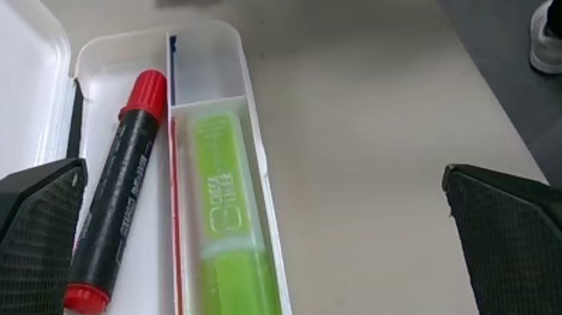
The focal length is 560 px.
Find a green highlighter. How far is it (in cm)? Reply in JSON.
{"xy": [240, 302], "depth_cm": 18.2}
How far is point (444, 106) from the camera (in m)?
0.25
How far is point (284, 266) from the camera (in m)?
0.21
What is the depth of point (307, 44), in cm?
29.0
